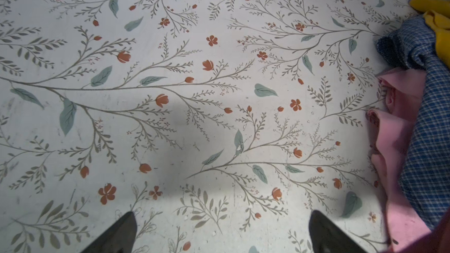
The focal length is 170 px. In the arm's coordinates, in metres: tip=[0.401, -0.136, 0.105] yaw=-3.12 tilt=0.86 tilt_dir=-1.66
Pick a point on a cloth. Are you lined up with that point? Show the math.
Cloth: pixel (407, 227)
Going straight down, the gripper lands at: (209, 210)
Gap right in the picture ≈ 0.213 m
Gap up in the picture ≈ -0.019 m
Picture right, in the arm's axes = (cos(yaw), sin(yaw)) = (cos(-3.12), sin(-3.12)) = (-1.000, -0.022)
Picture up, in the arm's axes = (-sin(yaw), cos(yaw)) = (0.022, -1.000)
Move = gap right × picture right + gap up × picture up = 0.213 × (-1.000, -0.022) + (-0.019) × (0.022, -1.000) = (-0.213, 0.014) m
Goal = tip + move = (0.401, -0.136) + (-0.213, 0.014) = (0.188, -0.122) m
Length of the move = √((-0.213)² + 0.014²) = 0.213 m
Lined up (within 0.02 m)? 0.213 ≥ 0.02, so no
